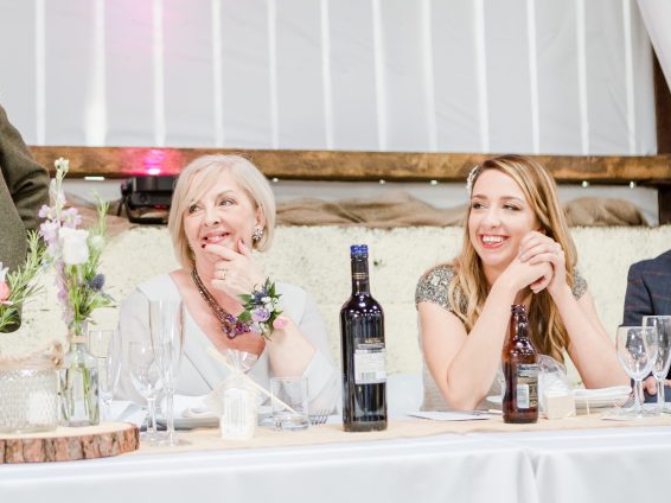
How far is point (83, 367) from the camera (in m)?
1.680
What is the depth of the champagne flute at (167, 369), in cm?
171.4
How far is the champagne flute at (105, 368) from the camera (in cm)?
174.5
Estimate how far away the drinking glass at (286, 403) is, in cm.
188.0
